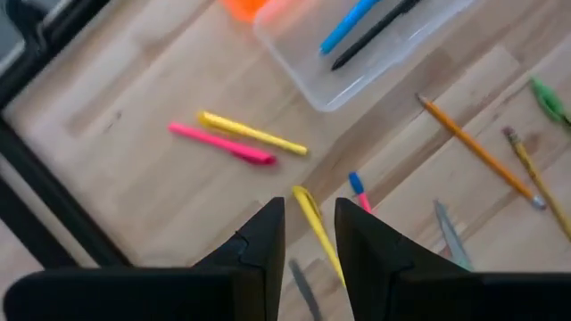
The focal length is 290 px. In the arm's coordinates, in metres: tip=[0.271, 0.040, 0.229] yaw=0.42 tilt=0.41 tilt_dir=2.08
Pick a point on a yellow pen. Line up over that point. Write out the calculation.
Yellow pen: pixel (317, 226)
Where the gripper would land: (305, 190)
Error right in the picture: about 0.014 m
Error up in the picture: about -0.041 m
Picture right, in the arm's axes = (cos(yaw), sin(yaw)) = (cos(0.42), sin(0.42)) = (0.913, 0.408)
Picture up, in the arm's axes = (-sin(yaw), cos(yaw)) = (-0.408, 0.913)
Move = error right * picture right + error up * picture up = 0.014 * (0.913, 0.408) + (-0.041) * (-0.408, 0.913) = (0.030, -0.032) m
Target = tip + move = (0.271, 0.040) + (0.030, -0.032) = (0.301, 0.008) m
Length of the move = sqrt(0.030^2 + (-0.032)^2) = 0.044 m
Lined up already (within 0.02 m)? 0.044 >= 0.02, so no
